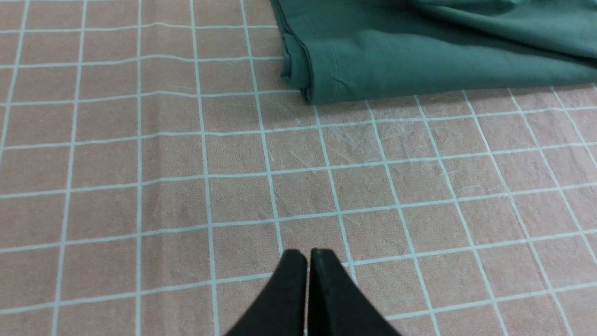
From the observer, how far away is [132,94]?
34.9 cm

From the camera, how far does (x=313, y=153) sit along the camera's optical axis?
343 mm

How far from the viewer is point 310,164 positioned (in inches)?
13.29

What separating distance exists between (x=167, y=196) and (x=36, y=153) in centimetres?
10.1

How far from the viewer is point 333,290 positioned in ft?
0.297

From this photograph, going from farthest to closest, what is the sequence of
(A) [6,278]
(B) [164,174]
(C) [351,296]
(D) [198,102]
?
1. (D) [198,102]
2. (B) [164,174]
3. (A) [6,278]
4. (C) [351,296]

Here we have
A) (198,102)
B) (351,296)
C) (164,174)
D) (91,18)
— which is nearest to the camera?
(351,296)

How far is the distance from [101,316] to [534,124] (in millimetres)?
384

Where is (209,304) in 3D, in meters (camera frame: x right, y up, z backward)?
(-0.058, -0.089, -0.275)

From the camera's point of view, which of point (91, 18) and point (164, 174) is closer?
point (164, 174)

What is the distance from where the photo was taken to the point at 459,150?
0.363 metres

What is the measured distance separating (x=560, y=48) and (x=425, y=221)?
0.211 meters

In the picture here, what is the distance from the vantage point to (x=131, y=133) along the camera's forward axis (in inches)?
13.01

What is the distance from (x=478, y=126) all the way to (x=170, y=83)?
0.271m

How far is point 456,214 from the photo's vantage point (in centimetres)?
33.2

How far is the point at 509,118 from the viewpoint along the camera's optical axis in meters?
0.388

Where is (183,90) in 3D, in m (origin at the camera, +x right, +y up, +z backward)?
(-0.097, 0.065, -0.357)

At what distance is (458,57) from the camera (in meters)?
0.371

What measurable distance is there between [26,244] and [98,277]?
0.054m

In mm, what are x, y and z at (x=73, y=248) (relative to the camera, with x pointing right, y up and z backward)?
(-148, -53, -282)

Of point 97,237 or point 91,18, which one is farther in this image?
point 91,18

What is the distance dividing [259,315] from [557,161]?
1.226 feet

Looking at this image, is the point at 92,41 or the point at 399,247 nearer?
the point at 399,247
